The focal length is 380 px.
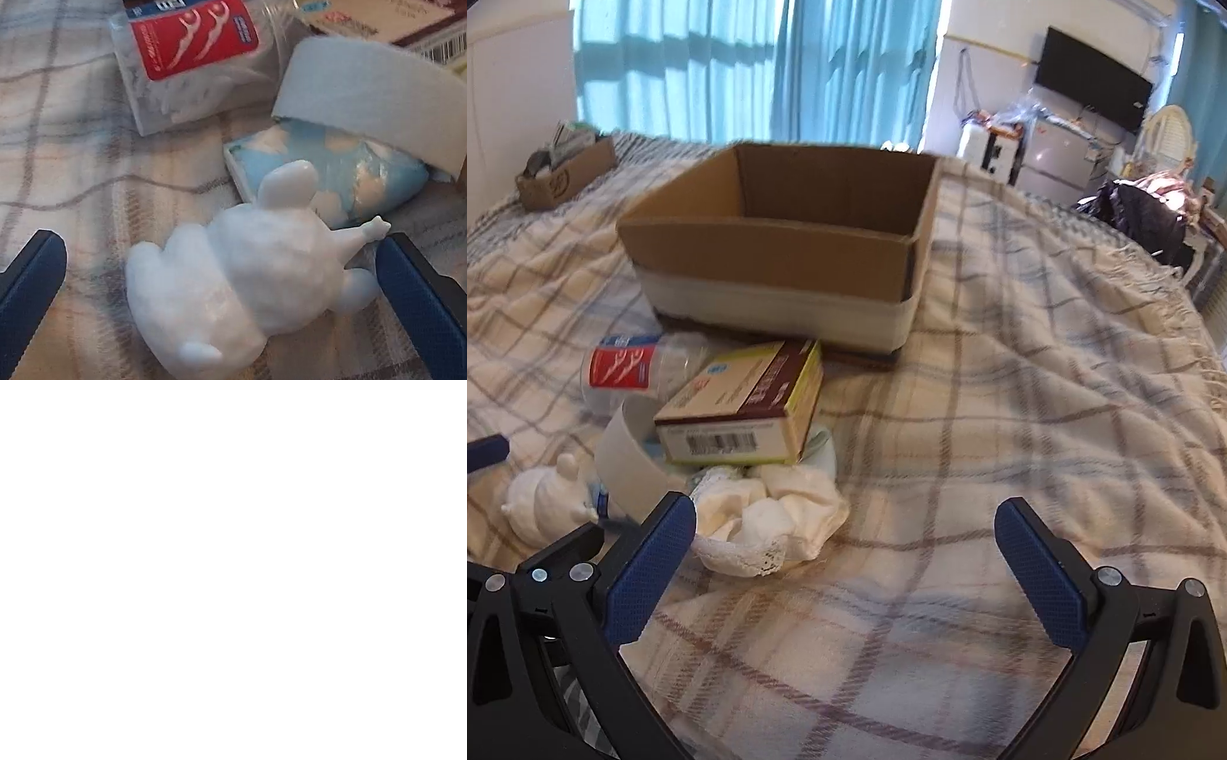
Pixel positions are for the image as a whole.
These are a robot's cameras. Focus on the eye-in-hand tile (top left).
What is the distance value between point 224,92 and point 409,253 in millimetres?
106

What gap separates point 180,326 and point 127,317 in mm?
28

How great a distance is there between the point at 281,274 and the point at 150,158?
0.307ft

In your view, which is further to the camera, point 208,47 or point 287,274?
point 208,47

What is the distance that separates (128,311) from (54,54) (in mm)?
164

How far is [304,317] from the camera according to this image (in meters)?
0.10

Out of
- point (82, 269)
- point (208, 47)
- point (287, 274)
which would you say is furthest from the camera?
point (208, 47)

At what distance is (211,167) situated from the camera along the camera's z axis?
16.7 centimetres

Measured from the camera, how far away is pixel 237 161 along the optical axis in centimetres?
15.1

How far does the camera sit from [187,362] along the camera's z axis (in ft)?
0.30

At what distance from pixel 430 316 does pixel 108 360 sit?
8.8 centimetres

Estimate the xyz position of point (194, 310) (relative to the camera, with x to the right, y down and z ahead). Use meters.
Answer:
(-0.010, 0.032, 0.098)

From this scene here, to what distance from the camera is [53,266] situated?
10.3 centimetres

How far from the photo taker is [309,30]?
16.0 cm

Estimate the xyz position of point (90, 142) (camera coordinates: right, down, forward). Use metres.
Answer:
(-0.069, -0.022, 0.174)

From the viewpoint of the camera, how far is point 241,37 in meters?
0.15

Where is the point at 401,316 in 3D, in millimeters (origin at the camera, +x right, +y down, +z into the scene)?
(46, 37, 94)

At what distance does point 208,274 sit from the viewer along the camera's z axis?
0.338ft

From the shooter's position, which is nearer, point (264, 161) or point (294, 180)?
point (294, 180)

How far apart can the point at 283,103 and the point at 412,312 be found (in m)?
0.08

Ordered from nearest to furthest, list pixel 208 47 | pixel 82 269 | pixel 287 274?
pixel 287 274, pixel 82 269, pixel 208 47

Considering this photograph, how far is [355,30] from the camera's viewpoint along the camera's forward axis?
0.14 metres

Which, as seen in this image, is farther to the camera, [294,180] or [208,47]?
[208,47]
